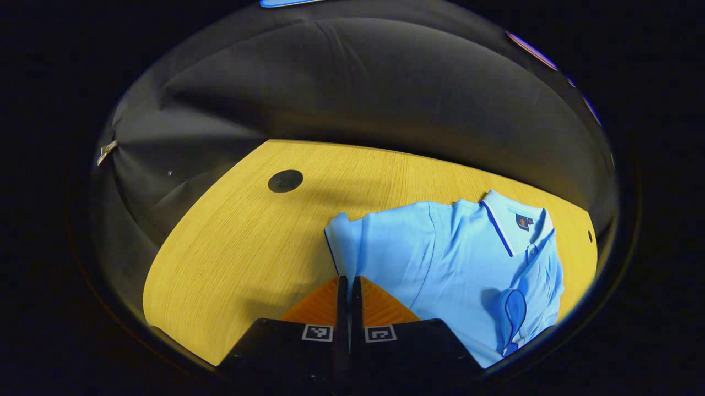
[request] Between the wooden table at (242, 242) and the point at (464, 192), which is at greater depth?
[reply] The point at (464, 192).
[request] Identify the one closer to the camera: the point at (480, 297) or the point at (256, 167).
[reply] The point at (480, 297).
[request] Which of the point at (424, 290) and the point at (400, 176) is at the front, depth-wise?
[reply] The point at (424, 290).
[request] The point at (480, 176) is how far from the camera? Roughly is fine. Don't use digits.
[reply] Twenty-five centimetres.
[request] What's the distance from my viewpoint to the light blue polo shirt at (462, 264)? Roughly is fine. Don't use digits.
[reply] Sixteen centimetres.
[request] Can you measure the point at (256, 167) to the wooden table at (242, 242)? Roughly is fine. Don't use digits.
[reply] Sixteen centimetres.
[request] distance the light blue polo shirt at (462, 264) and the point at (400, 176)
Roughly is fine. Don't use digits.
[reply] Sixteen centimetres.
